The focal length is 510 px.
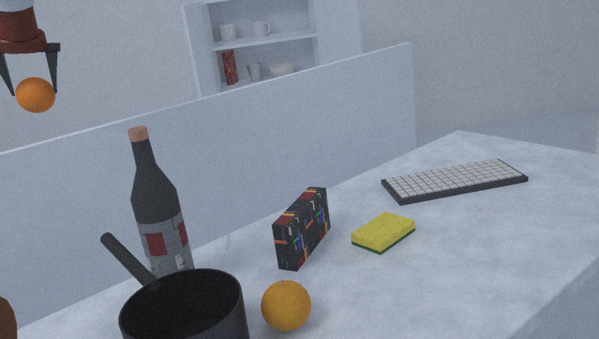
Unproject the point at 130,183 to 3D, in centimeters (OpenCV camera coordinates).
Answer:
(-37.0, 3.2, 110.4)

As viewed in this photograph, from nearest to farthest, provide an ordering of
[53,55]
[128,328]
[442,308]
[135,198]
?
[128,328]
[442,308]
[135,198]
[53,55]

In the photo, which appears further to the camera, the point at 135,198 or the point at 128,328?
the point at 135,198

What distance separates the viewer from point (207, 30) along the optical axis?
2488mm

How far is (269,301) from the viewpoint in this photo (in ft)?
2.42

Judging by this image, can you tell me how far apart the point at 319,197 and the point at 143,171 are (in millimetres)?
344

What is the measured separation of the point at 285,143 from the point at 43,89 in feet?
1.95

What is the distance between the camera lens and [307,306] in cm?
74.5

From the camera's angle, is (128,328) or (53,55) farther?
(53,55)

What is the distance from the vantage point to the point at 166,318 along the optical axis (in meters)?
0.79

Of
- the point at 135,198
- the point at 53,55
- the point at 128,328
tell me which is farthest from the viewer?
the point at 53,55

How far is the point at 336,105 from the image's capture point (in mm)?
1433

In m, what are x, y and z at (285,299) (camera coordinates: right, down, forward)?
(-0.021, 0.188, 0.731)

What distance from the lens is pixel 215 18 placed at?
2.71 m

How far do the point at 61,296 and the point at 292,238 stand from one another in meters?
0.54

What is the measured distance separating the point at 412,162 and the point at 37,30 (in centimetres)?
90.5

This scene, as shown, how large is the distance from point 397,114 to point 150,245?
3.254 feet

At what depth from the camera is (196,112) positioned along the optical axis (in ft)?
3.83

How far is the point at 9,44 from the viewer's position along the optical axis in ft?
2.95

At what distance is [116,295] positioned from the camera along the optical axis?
2.994 feet

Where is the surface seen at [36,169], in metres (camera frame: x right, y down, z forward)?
(-0.510, -0.001, 0.980)

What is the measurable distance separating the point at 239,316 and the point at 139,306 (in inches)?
6.49
